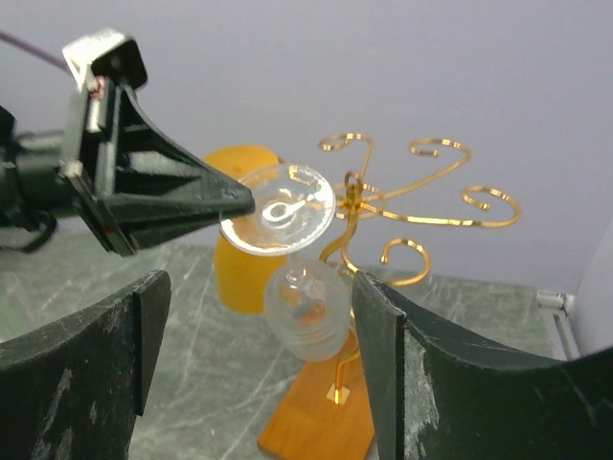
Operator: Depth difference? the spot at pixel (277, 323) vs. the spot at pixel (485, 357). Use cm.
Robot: Just about 27.7 cm.
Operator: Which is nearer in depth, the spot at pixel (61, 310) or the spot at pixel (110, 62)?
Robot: The spot at pixel (110, 62) is closest.
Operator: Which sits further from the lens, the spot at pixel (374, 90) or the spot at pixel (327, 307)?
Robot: Farther: the spot at pixel (374, 90)
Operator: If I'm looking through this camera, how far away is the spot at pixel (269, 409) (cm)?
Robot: I'd say 55.1 cm.
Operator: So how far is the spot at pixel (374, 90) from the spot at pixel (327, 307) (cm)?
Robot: The distance is about 36.9 cm.
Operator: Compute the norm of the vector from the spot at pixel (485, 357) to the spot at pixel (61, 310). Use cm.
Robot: That's roughly 78.9 cm.
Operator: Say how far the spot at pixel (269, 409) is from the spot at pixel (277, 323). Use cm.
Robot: About 26.1 cm.
